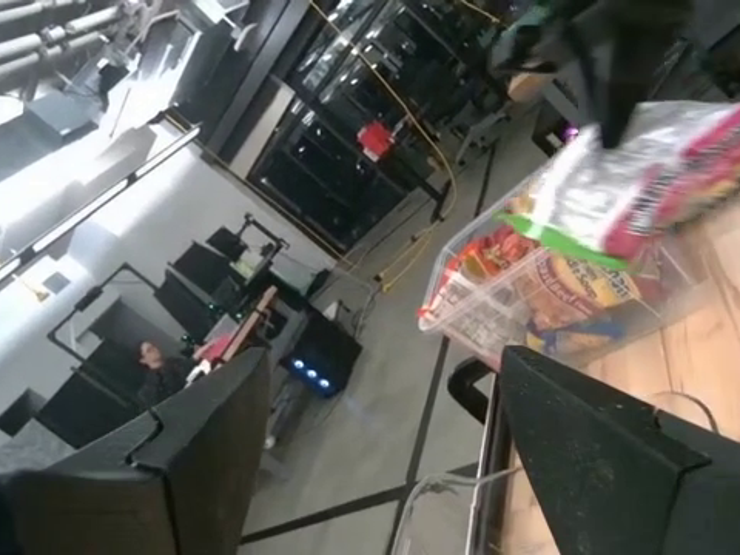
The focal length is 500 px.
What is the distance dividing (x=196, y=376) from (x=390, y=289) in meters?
1.849

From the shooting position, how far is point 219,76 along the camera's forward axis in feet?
15.405

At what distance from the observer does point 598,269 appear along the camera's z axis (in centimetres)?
45.3

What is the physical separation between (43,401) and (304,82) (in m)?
3.449

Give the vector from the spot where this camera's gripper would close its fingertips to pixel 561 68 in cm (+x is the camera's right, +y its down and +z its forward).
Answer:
(11.6, -15.3, 21.3)

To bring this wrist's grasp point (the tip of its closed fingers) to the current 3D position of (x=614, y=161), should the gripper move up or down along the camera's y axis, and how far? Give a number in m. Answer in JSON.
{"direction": "up", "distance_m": 0.087}

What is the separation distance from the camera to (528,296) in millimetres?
489

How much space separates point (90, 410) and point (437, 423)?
274.4cm

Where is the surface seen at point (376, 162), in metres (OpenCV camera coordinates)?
(0.058, -1.078, 4.718)

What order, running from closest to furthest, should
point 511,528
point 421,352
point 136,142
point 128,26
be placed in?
point 511,528
point 421,352
point 128,26
point 136,142

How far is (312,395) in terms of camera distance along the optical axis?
160.23 inches

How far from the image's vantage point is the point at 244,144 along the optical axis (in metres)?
4.929

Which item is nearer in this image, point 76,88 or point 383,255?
point 76,88

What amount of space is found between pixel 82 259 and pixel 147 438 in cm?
458.8

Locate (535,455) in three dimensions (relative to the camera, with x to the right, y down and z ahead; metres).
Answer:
(0.030, 0.033, 0.093)

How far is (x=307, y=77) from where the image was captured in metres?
4.539

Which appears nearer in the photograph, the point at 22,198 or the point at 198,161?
the point at 22,198

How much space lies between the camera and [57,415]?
367.8cm

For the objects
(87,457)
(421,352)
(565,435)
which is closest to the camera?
(87,457)

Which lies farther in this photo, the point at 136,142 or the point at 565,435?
the point at 136,142

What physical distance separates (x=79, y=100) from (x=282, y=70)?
5.965ft

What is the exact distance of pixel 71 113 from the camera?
3361mm

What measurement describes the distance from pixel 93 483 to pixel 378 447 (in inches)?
109.38

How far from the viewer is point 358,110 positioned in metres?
4.591

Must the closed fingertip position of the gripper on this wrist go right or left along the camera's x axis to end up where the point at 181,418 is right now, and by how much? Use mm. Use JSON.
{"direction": "left", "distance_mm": 32}

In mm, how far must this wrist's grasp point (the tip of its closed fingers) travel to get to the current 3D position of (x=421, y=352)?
3022

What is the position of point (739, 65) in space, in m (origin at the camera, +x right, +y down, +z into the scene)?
(0.335, -0.193, 0.468)
